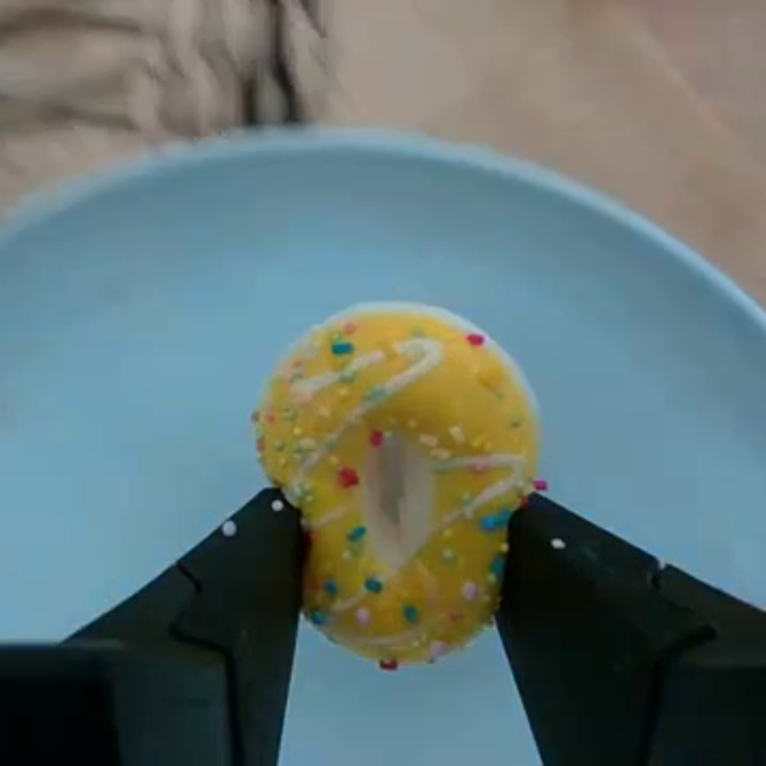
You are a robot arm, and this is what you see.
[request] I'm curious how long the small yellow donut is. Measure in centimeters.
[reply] 4.6
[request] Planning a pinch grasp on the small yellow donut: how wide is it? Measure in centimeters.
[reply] 3.1
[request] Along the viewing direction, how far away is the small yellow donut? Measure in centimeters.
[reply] 8.6
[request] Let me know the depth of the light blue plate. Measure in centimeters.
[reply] 11.2
